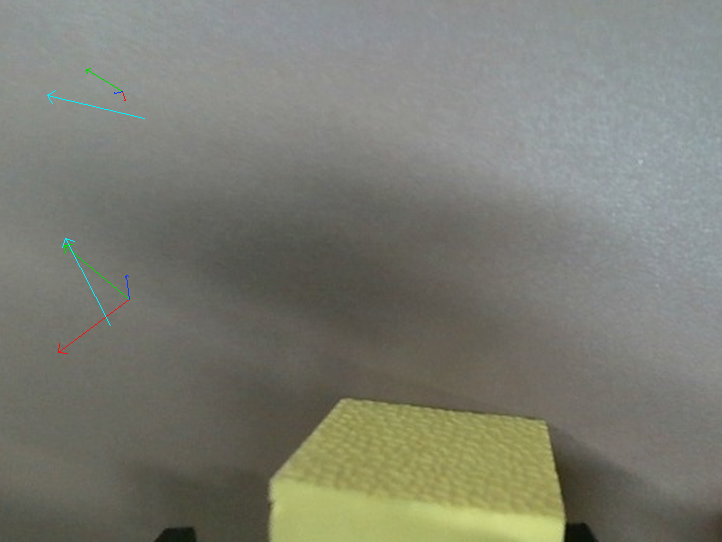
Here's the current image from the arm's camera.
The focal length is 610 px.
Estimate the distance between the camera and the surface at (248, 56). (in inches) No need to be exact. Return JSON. {"result_in": 7}
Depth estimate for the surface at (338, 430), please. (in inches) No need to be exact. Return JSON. {"result_in": 6}
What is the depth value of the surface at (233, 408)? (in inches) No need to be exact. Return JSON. {"result_in": 7}
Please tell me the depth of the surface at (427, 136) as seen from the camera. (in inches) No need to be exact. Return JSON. {"result_in": 6}
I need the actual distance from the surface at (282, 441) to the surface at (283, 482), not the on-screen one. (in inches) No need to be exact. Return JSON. {"result_in": 3}
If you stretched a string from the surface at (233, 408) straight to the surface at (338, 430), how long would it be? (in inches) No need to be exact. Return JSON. {"result_in": 2}
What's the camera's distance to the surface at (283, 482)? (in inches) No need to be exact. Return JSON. {"result_in": 4}
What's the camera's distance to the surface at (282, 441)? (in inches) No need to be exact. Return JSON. {"result_in": 7}
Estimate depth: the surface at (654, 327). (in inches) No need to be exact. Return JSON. {"result_in": 6}
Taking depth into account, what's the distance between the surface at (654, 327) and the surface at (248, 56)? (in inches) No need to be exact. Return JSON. {"result_in": 5}
